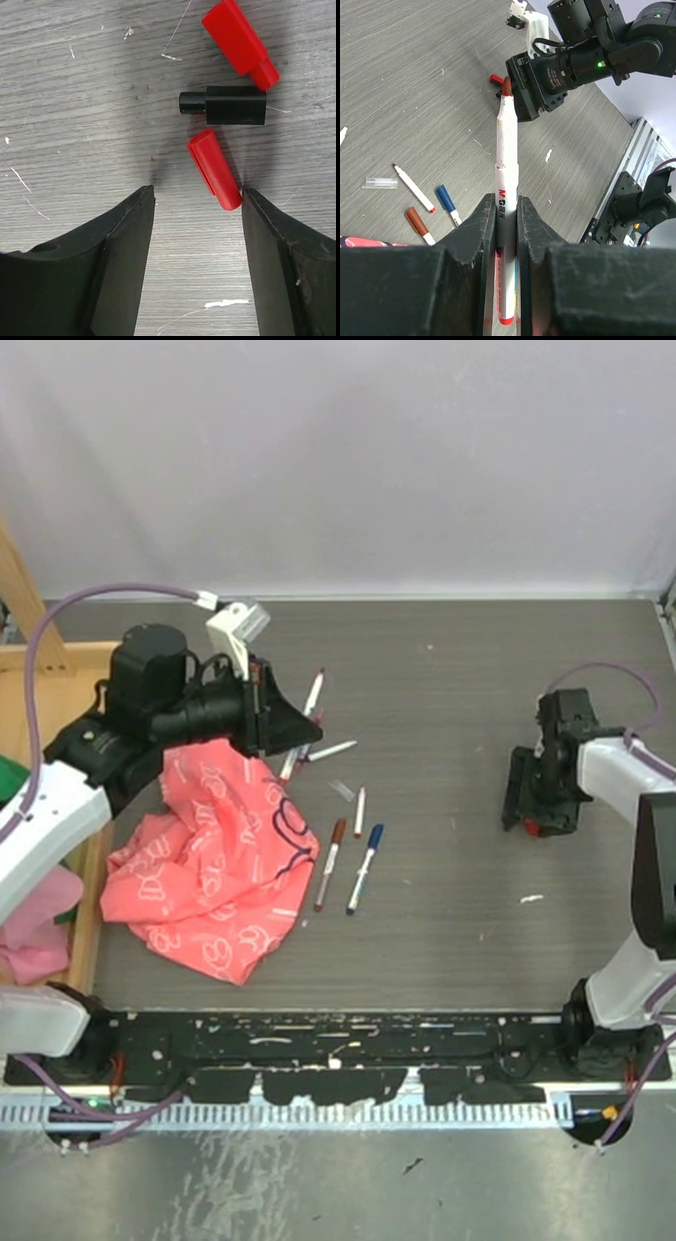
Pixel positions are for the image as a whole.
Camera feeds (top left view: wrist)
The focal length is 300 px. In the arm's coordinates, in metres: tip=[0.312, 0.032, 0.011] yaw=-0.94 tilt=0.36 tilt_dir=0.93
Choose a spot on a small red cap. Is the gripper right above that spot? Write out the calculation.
Small red cap: pixel (216, 170)
Where the gripper would land: (198, 189)
Gap right in the image ≈ 0.009 m
Gap up in the image ≈ 0.018 m
Image right, in the arm's axes = (cos(yaw), sin(yaw)) = (cos(-0.94), sin(-0.94)) = (0.590, -0.808)
Image up, in the arm's axes = (-sin(yaw), cos(yaw)) = (0.808, 0.590)
Move = gap right · image right + gap up · image up = 0.009 · (0.590, -0.808) + 0.018 · (0.808, 0.590) = (0.020, 0.003) m
New position = tip + move = (0.312, 0.032) + (0.020, 0.003) = (0.332, 0.035) m
Distance to move = √(0.020² + 0.003²) = 0.02022 m
Lined up (within 0.02 m)? 0.02022 ≥ 0.02, so no
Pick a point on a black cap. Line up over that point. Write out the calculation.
Black cap: pixel (225, 107)
Where the gripper would land: (198, 189)
Gap right in the image ≈ 0.013 m
Gap up in the image ≈ 0.050 m
Image right, in the arm's axes = (cos(yaw), sin(yaw)) = (cos(-0.94), sin(-0.94)) = (0.590, -0.808)
Image up, in the arm's axes = (-sin(yaw), cos(yaw)) = (0.808, 0.590)
Move = gap right · image right + gap up · image up = 0.013 · (0.590, -0.808) + 0.050 · (0.808, 0.590) = (0.048, 0.019) m
New position = tip + move = (0.312, 0.032) + (0.048, 0.019) = (0.360, 0.051) m
Distance to move = √(0.048² + 0.019²) = 0.052 m
Lined up already (within 0.02 m)? 0.052 ≥ 0.02, so no
